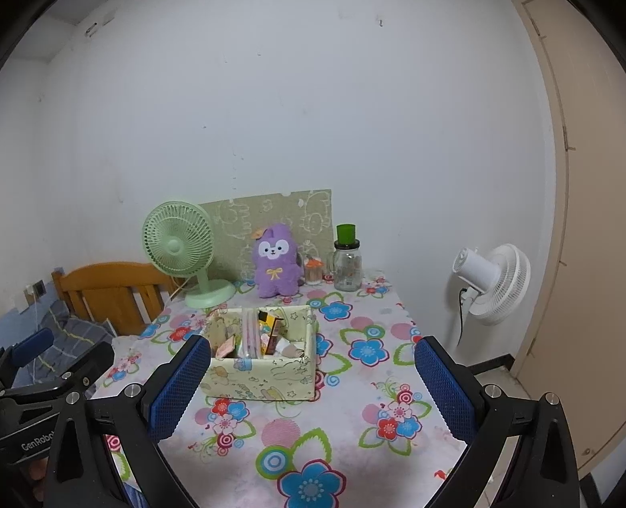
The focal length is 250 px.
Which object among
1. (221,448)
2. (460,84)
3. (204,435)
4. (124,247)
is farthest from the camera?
(124,247)

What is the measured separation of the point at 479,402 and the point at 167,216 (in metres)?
0.66

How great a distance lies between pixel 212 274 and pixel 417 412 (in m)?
0.77

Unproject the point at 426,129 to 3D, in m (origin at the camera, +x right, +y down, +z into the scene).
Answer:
(0.372, -0.414, 0.678)

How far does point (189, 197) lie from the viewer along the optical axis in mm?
744

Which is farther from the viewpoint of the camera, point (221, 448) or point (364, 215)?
point (364, 215)

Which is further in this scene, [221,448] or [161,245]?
[161,245]

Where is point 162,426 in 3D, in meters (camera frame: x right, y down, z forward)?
(-0.052, 0.058, 0.057)

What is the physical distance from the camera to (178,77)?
1.938ft

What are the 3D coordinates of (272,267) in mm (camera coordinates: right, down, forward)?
(-114, 39, 693)

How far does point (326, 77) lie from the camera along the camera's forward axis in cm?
62.4

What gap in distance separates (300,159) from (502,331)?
4.072 ft

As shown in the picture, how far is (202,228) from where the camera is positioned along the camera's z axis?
57.7 centimetres

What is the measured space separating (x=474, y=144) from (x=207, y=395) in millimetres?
1053

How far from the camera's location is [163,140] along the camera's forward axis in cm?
66.9

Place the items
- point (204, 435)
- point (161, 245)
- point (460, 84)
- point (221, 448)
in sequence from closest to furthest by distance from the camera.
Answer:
point (221, 448)
point (204, 435)
point (161, 245)
point (460, 84)

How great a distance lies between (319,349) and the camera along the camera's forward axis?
47.0 cm

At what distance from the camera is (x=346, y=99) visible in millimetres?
651

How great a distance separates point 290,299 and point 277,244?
0.548 feet

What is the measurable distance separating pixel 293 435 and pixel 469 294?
2.283 feet

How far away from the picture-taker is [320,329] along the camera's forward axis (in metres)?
0.54

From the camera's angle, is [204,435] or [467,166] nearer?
[204,435]

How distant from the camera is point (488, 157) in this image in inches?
27.26
